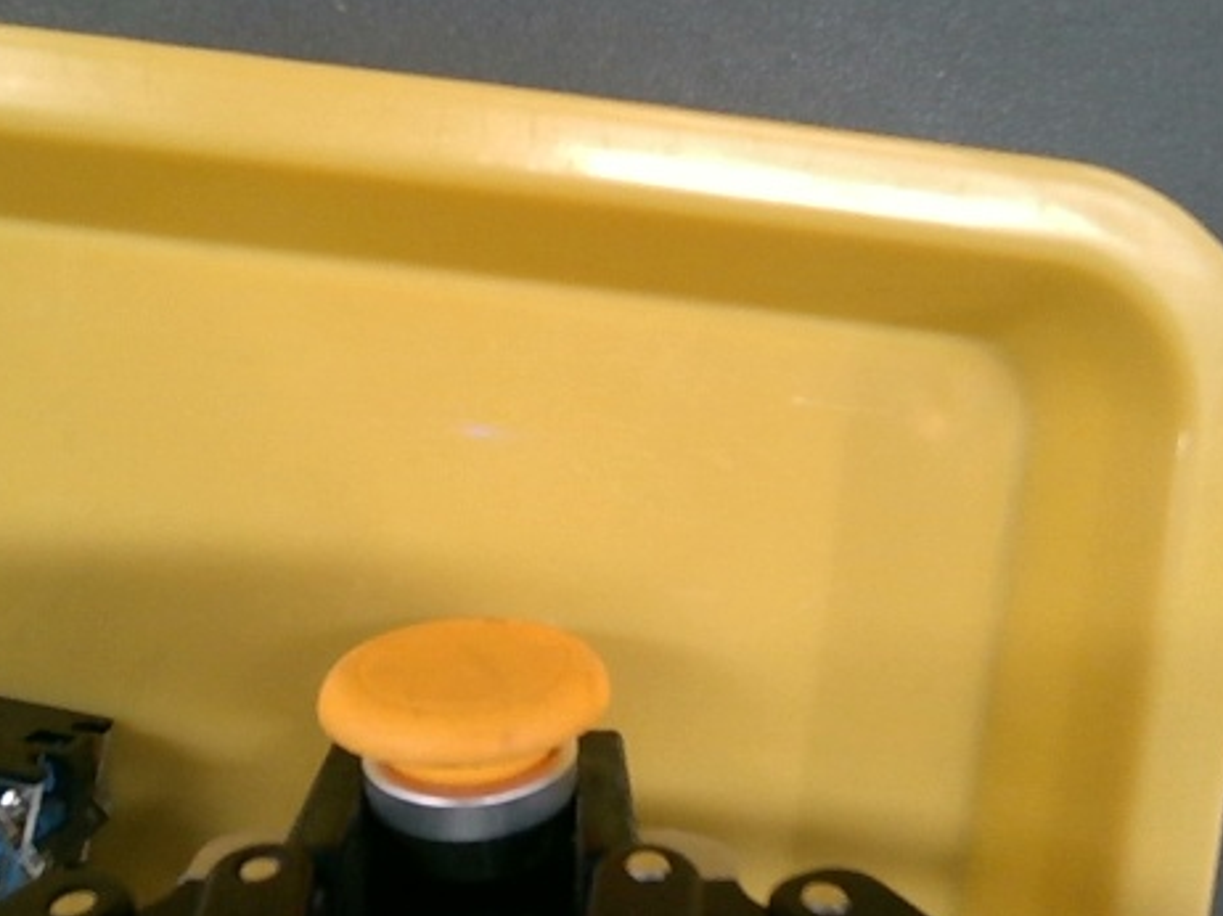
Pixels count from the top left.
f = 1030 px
| the yellow tray depth | 17 centimetres |
| the yellow-orange button camera range | 13 centimetres |
